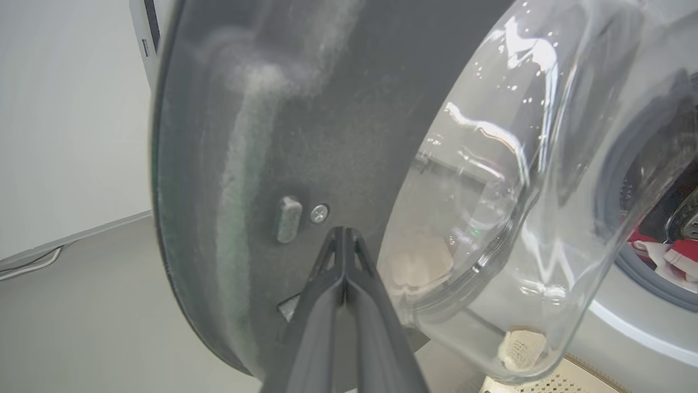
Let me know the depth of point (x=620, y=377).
~401 mm

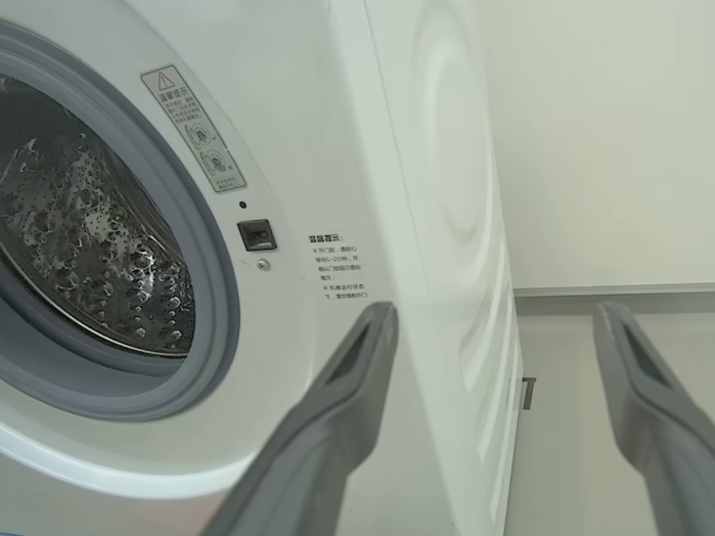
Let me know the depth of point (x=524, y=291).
~960 mm

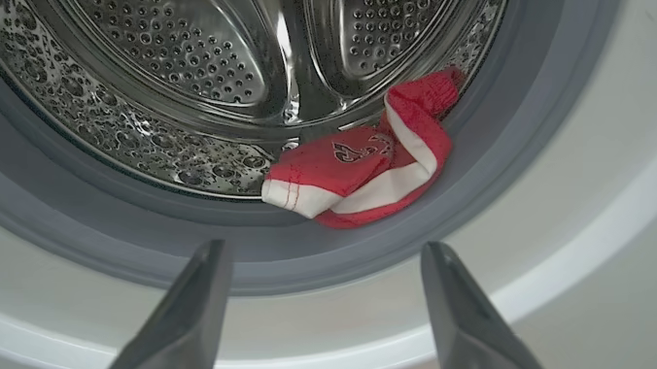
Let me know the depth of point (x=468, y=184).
~245 mm

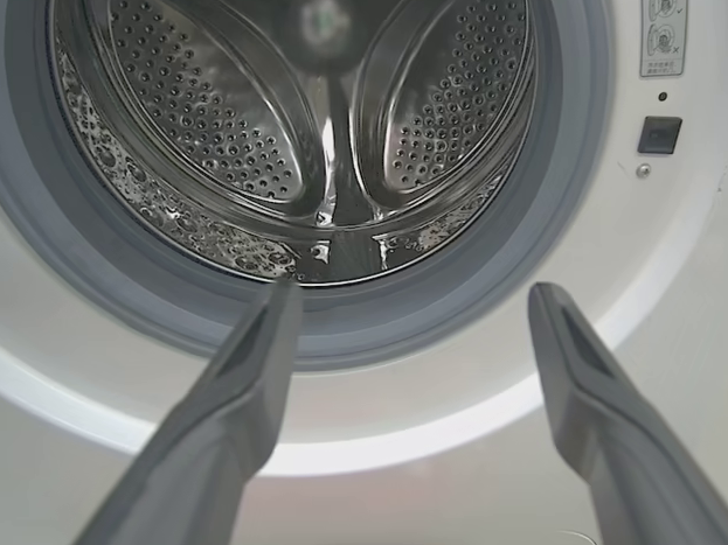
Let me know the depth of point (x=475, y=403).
~375 mm

